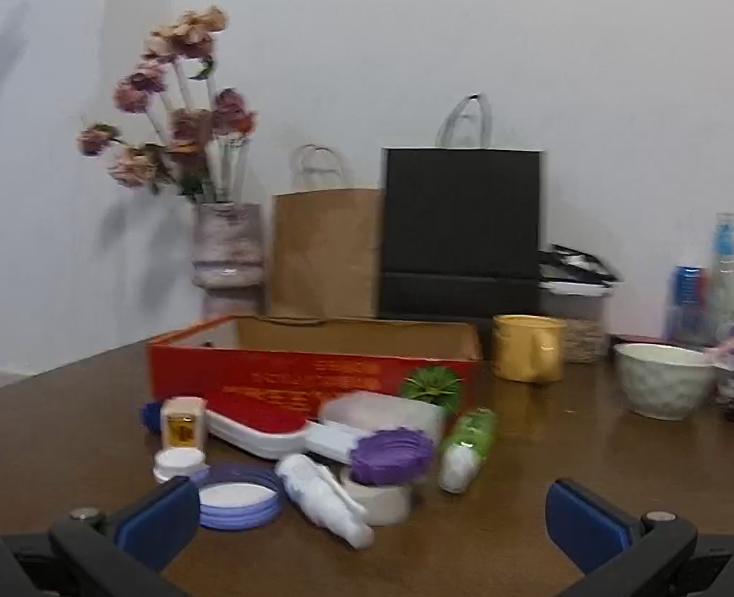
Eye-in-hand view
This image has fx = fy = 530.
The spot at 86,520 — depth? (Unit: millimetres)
81

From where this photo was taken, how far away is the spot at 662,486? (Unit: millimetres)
351

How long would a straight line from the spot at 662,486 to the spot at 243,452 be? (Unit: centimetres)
34.4

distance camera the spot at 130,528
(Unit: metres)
0.088

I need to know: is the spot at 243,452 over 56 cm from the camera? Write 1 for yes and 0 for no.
0

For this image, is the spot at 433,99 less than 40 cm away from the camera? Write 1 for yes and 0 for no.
0

